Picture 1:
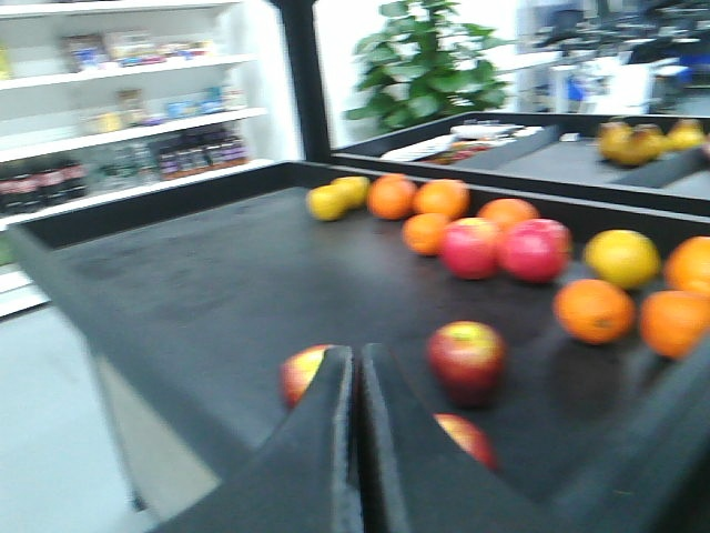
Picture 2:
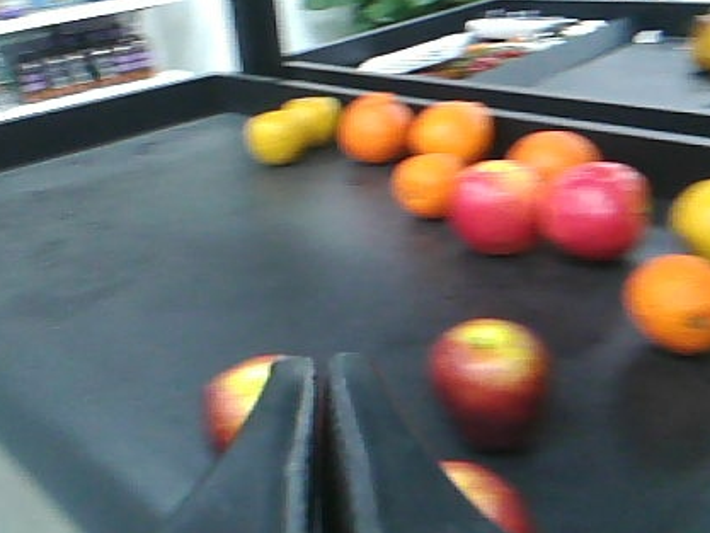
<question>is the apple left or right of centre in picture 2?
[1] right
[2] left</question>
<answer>1</answer>
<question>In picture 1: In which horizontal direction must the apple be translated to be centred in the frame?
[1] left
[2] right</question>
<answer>1</answer>
